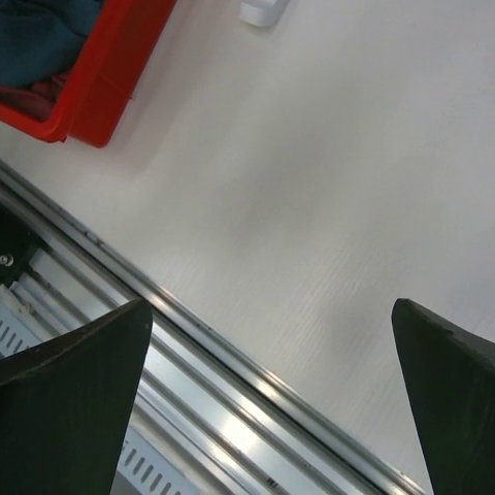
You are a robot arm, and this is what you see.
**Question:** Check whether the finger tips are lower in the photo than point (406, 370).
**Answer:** No.

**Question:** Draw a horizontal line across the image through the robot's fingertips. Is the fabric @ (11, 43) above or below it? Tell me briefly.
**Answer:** In the image, the fabric @ (11, 43) is above the robot's fingertips.

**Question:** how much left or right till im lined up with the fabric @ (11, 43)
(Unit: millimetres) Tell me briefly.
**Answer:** Roughly 224 mm left for the fabric @ (11, 43).

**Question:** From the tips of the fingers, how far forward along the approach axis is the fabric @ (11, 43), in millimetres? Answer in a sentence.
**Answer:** That'd be 273 mm.

